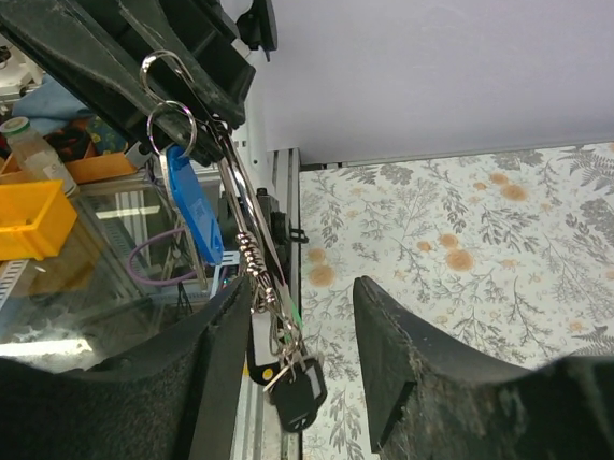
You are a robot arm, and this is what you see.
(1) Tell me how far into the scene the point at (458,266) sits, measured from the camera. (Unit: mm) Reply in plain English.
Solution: Looking through the camera, the point at (458,266) is about 606 millimetres away.
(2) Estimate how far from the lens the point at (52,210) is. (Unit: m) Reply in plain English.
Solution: From the viewpoint of this photo, the point at (52,210) is 0.70 metres away.
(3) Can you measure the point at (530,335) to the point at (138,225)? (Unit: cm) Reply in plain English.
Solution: Between the point at (530,335) and the point at (138,225), the distance is 64 centimetres.
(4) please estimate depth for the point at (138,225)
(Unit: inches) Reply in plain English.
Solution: Measured from the camera, the point at (138,225) is 30 inches away.
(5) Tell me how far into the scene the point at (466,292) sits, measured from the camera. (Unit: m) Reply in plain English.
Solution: Along the camera's viewing axis, the point at (466,292) is 0.57 metres out.
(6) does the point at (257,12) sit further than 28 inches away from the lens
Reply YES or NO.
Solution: NO
